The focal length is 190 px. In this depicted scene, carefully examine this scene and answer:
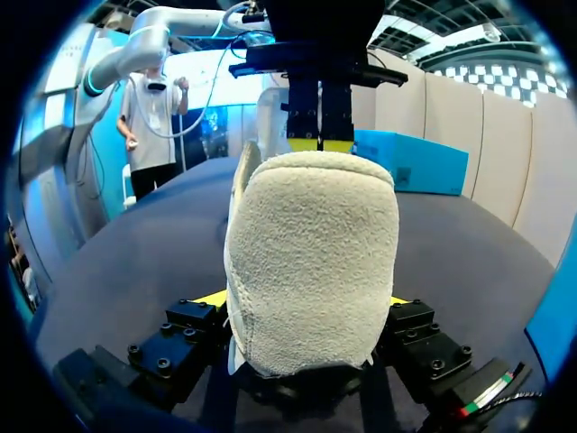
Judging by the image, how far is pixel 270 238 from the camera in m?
0.056

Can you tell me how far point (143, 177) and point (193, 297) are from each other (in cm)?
107.2

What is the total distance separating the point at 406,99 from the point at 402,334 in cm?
227.1

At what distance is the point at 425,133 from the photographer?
5.740 ft

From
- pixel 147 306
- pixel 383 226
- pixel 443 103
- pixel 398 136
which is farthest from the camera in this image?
pixel 443 103

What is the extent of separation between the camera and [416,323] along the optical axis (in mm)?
64

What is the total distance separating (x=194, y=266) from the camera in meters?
0.179

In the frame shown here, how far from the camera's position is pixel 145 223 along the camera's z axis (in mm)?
260

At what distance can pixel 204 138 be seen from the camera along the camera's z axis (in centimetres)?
178.4

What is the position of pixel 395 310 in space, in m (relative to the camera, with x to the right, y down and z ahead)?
(0.043, 0.040, 0.072)

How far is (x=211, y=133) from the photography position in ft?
5.898

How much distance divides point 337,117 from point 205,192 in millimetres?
376

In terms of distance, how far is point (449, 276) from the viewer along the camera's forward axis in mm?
161

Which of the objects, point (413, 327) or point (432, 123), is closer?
point (413, 327)

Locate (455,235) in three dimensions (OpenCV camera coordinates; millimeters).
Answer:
(256, 23, 237)

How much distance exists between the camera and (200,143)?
178.6cm

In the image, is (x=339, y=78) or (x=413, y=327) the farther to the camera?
(x=339, y=78)

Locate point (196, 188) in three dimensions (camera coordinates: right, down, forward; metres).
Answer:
(-0.270, -0.087, 0.431)

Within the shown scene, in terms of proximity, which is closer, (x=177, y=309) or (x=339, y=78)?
(x=177, y=309)

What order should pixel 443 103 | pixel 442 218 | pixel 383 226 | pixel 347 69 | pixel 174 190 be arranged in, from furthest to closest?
pixel 443 103 → pixel 174 190 → pixel 442 218 → pixel 347 69 → pixel 383 226

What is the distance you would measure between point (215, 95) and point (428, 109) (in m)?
2.355

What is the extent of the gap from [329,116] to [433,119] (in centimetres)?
242.8

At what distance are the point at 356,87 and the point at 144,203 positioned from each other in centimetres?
192.9
